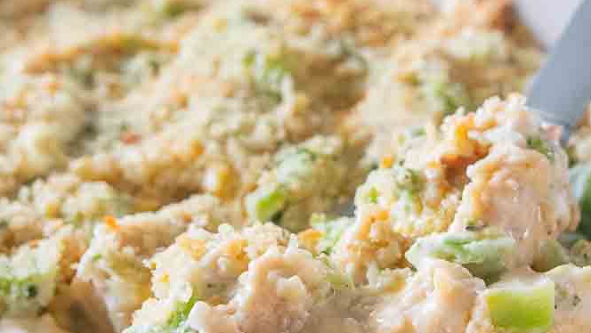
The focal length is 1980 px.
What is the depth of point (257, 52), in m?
0.60
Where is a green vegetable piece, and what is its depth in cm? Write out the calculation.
Pixel: (467, 252)
Opposite edges: (408, 248), (513, 255)
Apparent size = √((513 − 408)² + (255 − 248)²) = 105 px
Actual size ≈ 2.4 cm
Distance = focal length × actual size ÷ apparent size = 1980 × 2.4 ÷ 105 = 45.3 cm
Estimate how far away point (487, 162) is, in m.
0.47
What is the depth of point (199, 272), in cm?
45.5
